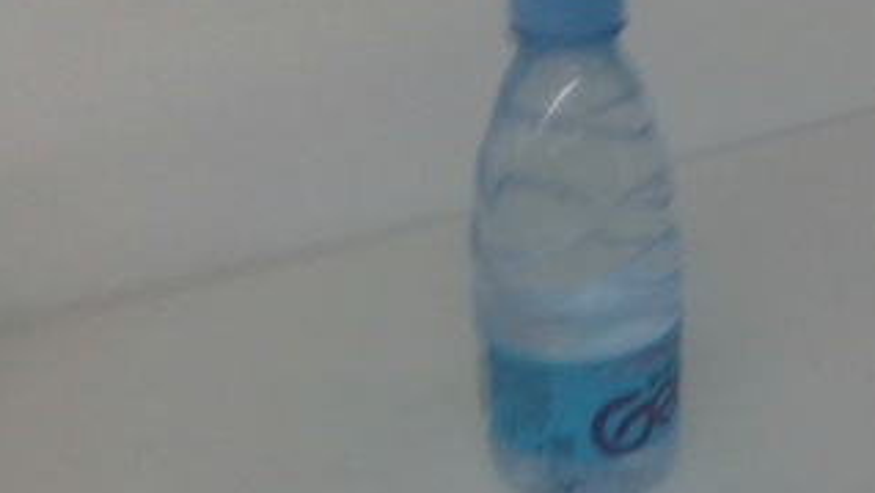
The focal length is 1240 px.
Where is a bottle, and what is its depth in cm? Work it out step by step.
Location: (570, 221)
Edges: (470, 240), (676, 224)
Apparent size = sqrt((676 - 470)^2 + (240 - 224)^2) = 207 px
Actual size: about 6.2 cm
Depth = focal length * actual size / apparent size = 1240 * 6.2 / 207 = 37.1 cm
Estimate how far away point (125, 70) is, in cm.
50.7
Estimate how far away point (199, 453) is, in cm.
44.7
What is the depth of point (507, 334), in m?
0.370
